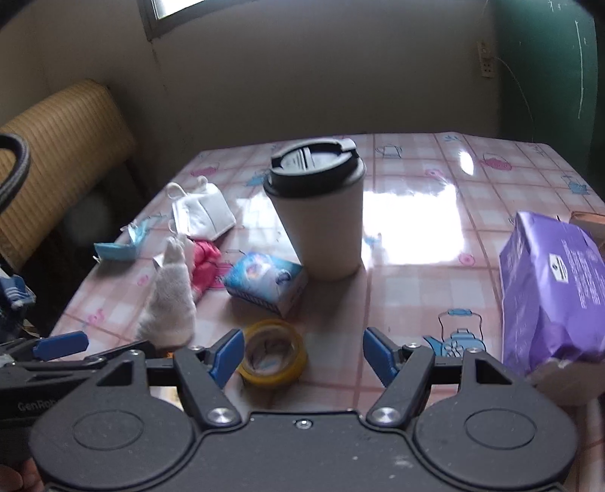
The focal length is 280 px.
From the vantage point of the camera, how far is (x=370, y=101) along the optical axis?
968 millimetres

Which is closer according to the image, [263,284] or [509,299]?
[509,299]

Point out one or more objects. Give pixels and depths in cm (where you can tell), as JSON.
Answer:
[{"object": "white mask", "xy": [200, 211], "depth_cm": 34.0}, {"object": "purple pack", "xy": [552, 287]}, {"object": "yellow tape roll", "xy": [272, 354], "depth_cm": 23.9}]

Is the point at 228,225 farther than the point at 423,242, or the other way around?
the point at 228,225

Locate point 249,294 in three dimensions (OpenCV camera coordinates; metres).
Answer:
(-0.053, 0.027, 0.267)

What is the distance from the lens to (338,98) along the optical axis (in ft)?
3.202

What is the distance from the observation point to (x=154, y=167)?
4.063 feet

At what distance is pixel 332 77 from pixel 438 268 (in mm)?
980

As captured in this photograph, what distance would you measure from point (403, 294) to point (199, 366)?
0.707ft

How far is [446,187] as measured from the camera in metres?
0.369

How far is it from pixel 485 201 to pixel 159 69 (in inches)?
51.03

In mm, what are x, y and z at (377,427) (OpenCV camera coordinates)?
(16, 35, 53)

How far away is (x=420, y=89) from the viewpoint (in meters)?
0.893

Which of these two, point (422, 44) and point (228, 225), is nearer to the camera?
point (228, 225)

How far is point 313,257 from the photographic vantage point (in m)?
0.262

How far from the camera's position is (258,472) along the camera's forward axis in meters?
0.040

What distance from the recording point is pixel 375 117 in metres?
1.014

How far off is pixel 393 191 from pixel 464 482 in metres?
0.391
